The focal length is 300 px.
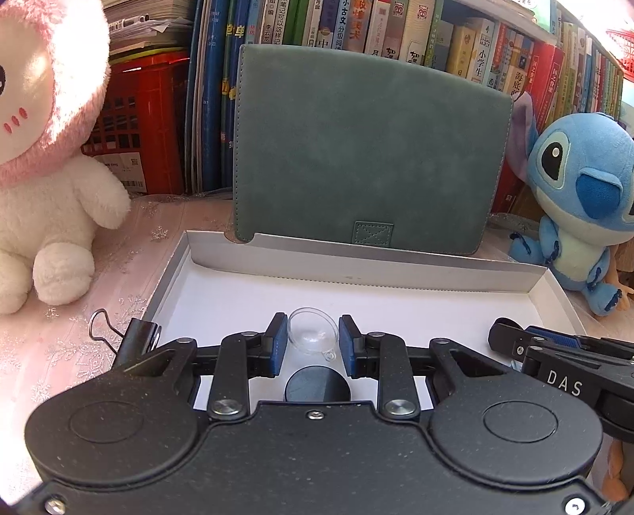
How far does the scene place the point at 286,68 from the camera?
16.7 centimetres

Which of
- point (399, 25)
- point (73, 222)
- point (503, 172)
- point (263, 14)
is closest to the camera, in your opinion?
point (73, 222)

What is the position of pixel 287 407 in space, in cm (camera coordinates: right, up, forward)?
(-0.6, -3.6, 6.0)

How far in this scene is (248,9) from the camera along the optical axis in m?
0.17

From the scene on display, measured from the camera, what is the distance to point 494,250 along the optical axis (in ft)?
0.85

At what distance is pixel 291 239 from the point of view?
7.55 inches

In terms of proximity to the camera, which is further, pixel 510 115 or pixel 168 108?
pixel 168 108

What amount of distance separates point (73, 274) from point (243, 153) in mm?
144

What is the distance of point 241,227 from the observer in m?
0.22

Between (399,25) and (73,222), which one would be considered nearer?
(73,222)

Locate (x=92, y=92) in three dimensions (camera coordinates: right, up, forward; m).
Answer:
(-0.131, 0.093, 0.118)

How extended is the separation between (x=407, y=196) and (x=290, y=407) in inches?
7.35

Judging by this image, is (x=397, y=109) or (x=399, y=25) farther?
(x=399, y=25)

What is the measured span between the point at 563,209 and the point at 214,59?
1.083 ft

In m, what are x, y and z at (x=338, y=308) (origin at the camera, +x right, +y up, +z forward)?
(0.015, -0.038, 0.190)

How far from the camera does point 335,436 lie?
5.1 centimetres

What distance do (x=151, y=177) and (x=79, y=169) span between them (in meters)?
0.09

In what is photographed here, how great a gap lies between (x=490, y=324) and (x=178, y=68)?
323mm

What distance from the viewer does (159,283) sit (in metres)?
0.15

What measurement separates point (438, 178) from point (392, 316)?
10.8 cm

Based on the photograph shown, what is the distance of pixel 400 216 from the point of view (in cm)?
22.1

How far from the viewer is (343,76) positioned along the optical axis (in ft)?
0.56

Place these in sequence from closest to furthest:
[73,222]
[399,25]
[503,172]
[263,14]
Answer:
[73,222] → [263,14] → [399,25] → [503,172]
